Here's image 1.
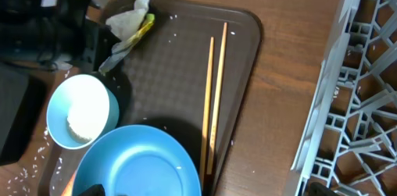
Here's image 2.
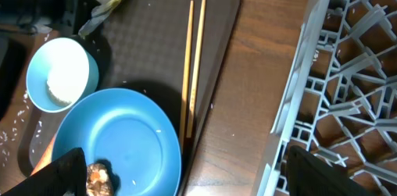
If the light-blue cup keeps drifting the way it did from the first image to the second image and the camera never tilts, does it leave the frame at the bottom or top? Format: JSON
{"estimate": "top"}
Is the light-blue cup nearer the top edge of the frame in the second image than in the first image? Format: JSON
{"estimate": "yes"}
